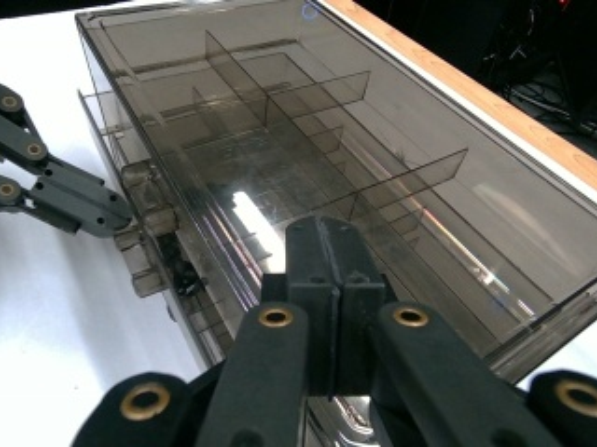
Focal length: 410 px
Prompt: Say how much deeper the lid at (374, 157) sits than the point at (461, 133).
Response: Roughly 35 millimetres.

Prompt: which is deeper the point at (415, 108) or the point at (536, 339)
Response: The point at (415, 108).

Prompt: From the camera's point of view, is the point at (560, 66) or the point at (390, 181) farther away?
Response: The point at (560, 66).

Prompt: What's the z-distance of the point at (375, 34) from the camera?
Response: Roughly 496 millimetres.

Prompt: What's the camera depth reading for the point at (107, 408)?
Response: Roughly 51 millimetres.

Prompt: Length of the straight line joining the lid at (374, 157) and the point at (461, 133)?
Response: Roughly 49 millimetres.

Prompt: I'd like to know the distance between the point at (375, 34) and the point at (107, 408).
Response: Roughly 526 millimetres.

